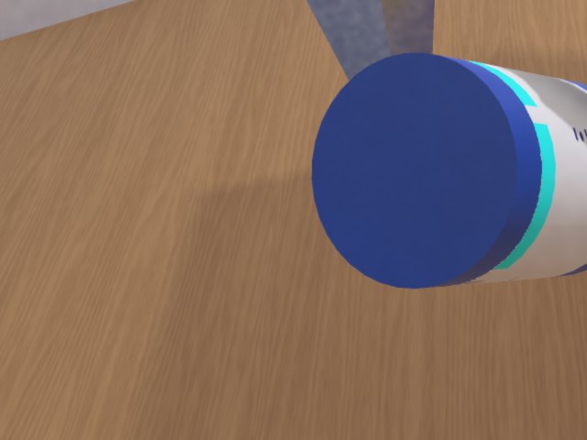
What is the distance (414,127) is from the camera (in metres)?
0.374

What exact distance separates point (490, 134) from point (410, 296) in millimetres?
1894

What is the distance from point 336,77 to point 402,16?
2566 millimetres

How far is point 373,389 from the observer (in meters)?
2.072

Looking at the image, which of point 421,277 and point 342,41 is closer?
point 421,277

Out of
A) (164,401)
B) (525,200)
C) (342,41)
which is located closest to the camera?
(525,200)

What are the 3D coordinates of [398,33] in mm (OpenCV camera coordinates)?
(34, -60, 446)

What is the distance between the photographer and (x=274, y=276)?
2408 millimetres

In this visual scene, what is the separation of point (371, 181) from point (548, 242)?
0.174 feet

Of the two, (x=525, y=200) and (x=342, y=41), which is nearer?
(x=525, y=200)

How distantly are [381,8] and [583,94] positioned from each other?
0.069m

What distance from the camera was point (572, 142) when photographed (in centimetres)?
38.9

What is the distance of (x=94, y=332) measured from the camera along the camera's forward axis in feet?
7.937

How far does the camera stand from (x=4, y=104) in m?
3.393

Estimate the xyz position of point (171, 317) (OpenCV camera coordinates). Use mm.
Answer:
(-211, 168, 2390)

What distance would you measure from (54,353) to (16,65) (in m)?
1.385

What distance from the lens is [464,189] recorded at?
1.200ft

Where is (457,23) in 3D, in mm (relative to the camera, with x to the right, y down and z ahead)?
(361, -434, 3060)

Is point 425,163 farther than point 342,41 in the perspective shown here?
No

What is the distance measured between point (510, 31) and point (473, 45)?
0.085 m

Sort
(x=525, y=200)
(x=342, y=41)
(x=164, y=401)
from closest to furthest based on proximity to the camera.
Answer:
(x=525, y=200) < (x=342, y=41) < (x=164, y=401)

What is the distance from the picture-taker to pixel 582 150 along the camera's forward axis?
39.3cm

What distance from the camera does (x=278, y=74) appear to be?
10.159 feet
